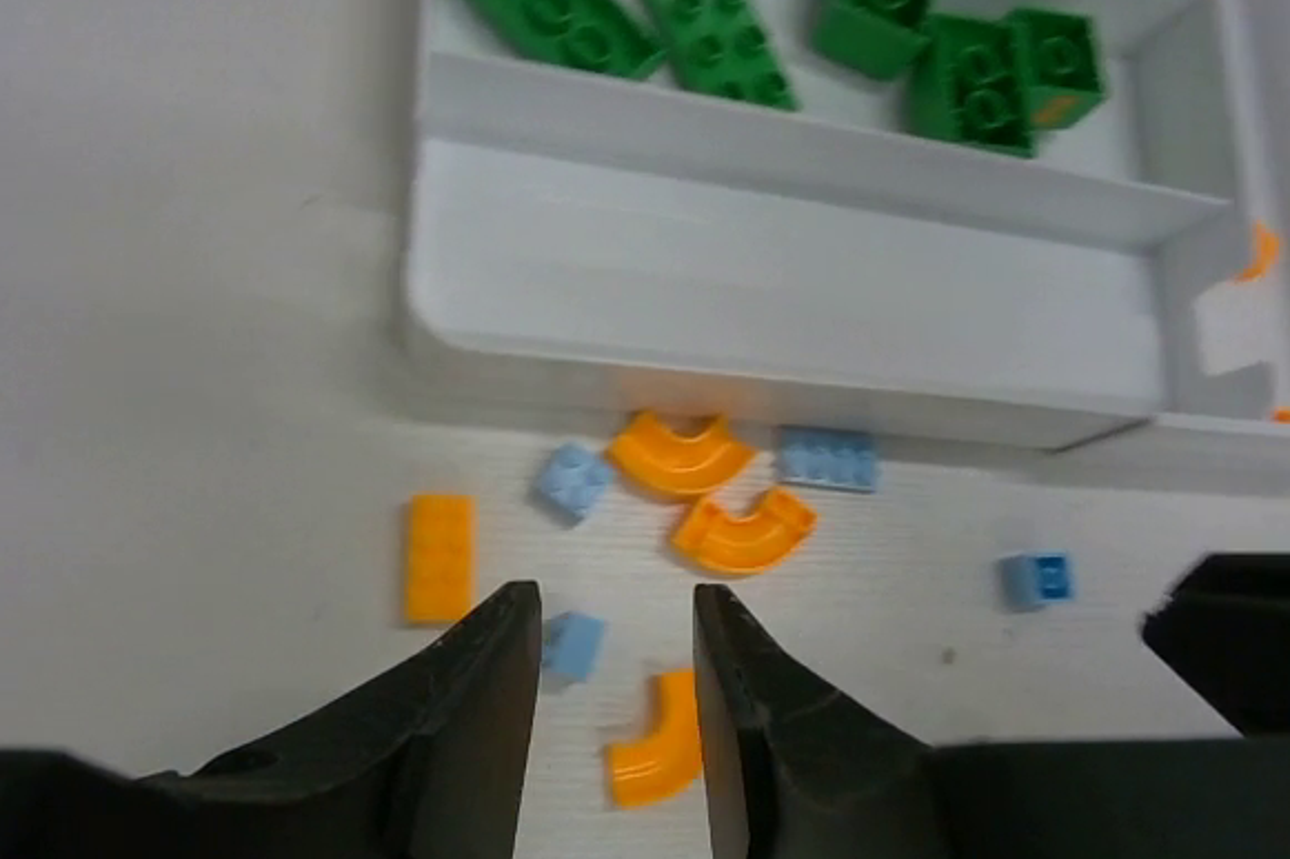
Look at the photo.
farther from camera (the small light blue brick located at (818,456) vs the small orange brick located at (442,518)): the small light blue brick
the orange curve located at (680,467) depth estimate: 24.2 centimetres
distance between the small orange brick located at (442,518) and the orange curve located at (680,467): 6.6 centimetres
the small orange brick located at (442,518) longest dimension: 3.2 centimetres
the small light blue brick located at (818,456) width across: 1.7 centimetres
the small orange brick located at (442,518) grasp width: 1.6 centimetres
